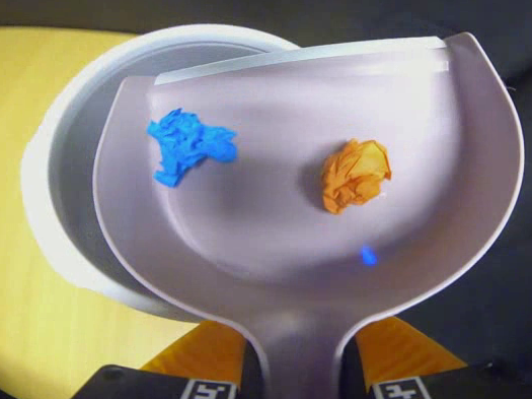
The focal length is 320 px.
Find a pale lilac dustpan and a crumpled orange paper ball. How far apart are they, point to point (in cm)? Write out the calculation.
Pale lilac dustpan: pixel (257, 230), depth ≈ 15.8 cm
Crumpled orange paper ball: pixel (356, 174), depth ≈ 15.2 cm
Difference in the image plane ≈ 5.8 cm
Depth difference = 15.8 − 15.2 = 0.6 cm
Distance = √(difference in the image plane² + depth difference²) = √(5.8² + 0.6²) = 5.8 cm
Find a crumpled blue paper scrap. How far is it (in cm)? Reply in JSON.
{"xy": [186, 145], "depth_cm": 17.0}
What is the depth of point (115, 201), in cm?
13.7
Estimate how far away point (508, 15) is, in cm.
30.3
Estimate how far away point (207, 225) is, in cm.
16.1
